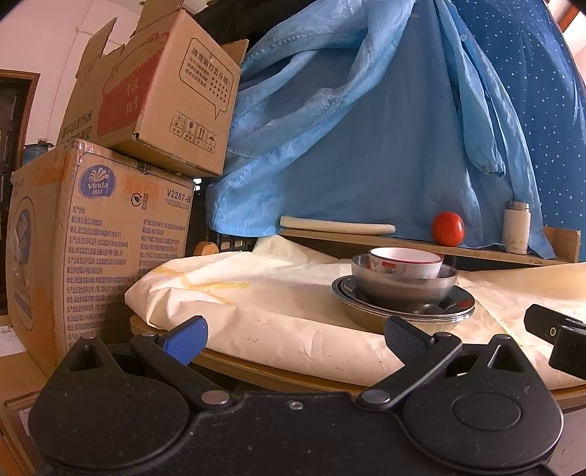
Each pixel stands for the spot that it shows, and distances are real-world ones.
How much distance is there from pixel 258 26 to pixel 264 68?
0.541 feet

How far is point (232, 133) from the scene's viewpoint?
0.386 m

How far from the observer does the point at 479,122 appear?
0.369 metres

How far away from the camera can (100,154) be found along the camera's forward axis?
218 mm

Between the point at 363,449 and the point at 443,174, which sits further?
the point at 443,174

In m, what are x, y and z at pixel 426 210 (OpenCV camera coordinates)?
(0.268, -0.086, 0.516)

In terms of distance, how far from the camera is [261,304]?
0.276 m

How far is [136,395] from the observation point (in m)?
0.051

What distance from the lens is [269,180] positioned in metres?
0.463

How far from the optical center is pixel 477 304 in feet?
1.048

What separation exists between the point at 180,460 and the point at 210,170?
1.180ft

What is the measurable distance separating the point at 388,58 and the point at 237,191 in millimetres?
393

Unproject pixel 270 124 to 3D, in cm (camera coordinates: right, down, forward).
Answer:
(-3.7, -18.7, 37.1)

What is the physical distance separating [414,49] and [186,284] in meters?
0.650

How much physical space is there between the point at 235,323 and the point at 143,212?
0.624 feet

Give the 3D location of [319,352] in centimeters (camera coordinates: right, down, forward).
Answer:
(1.6, 6.8, 17.7)

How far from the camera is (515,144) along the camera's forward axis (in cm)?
42.1

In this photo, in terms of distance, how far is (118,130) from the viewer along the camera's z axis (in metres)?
0.228

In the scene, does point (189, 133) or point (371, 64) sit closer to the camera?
point (189, 133)

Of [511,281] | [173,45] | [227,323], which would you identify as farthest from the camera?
[511,281]

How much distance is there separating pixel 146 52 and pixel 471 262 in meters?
0.641

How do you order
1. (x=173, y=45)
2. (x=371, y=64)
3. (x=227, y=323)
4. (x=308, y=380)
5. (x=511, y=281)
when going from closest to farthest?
(x=308, y=380) → (x=227, y=323) → (x=173, y=45) → (x=371, y=64) → (x=511, y=281)

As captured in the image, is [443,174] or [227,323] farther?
[443,174]
